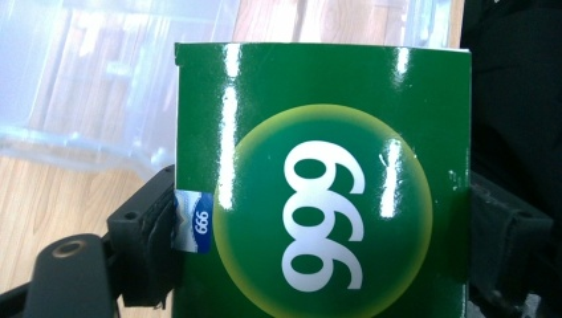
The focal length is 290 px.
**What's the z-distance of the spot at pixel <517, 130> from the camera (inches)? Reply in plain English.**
Approximately 10.8in.

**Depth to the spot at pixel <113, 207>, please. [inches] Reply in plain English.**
Roughly 12.1in from the viewpoint.

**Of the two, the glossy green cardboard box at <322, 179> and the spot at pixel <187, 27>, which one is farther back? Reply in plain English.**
The spot at pixel <187, 27> is more distant.

